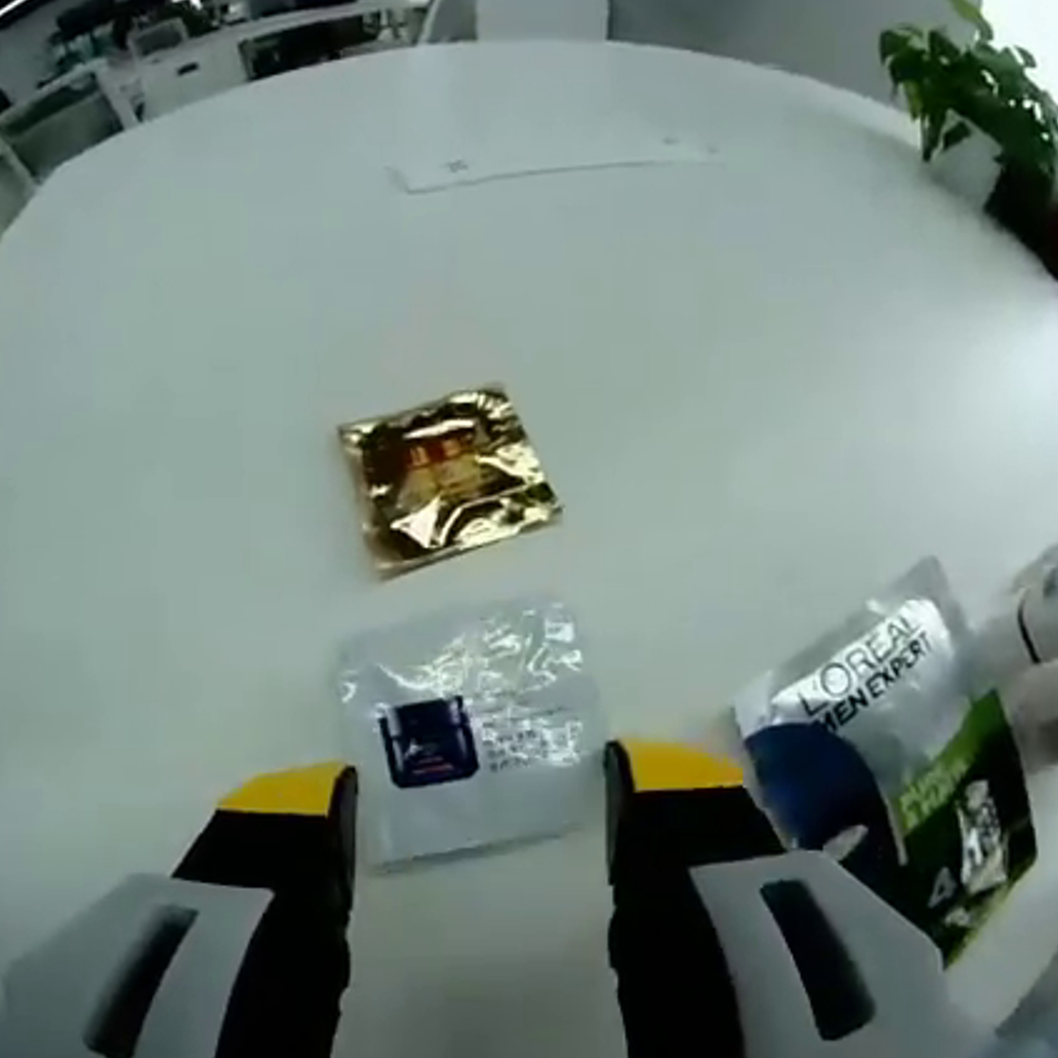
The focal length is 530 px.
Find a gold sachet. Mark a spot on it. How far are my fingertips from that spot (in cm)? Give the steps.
Where the fingertips would meet: at (445, 712), depth ≈ 12.4 cm
Gold sachet: at (451, 476), depth ≈ 17.9 cm
Ahead = object depth - fingertip depth = 17.9 - 12.4 = 5.5 cm
Right of the fingertips ≈ 0.1 cm
Down from the fingertips ≈ -6.1 cm
Total distance = sqrt(ahead^2 + right^2 + down^2) = sqrt(5.5^2 + 0.1^2 + (-6.1)^2) = 8.2 cm
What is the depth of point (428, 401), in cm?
19.8
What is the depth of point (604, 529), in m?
0.167
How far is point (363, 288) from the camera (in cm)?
23.9
